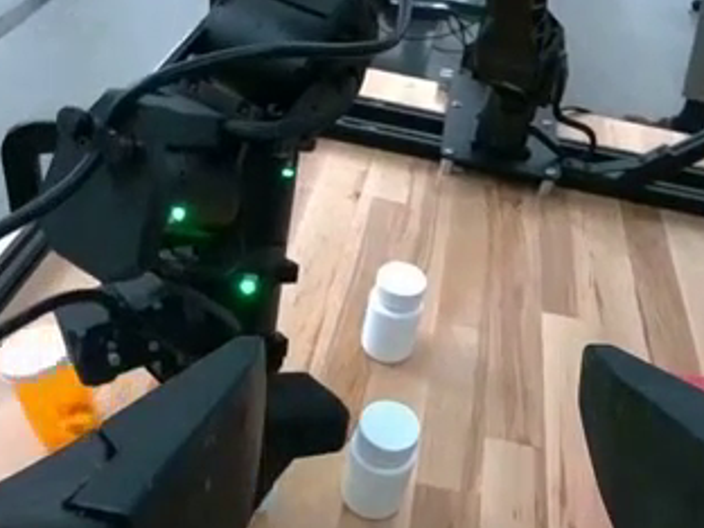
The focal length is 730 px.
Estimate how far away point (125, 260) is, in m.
0.296
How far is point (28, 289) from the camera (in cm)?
55.6
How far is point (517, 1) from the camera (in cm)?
61.4
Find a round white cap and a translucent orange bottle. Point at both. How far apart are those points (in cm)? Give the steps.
Round white cap: at (386, 438), depth: about 41.5 cm
Translucent orange bottle: at (34, 368), depth: about 40.8 cm
Difference across the image: about 20.2 cm
Depth difference = 41.5 - 40.8 = 0.7 cm
Distance = sqrt(difference across the image^2 + depth difference^2) = sqrt(20.2^2 + 0.7^2) = 20.2 cm
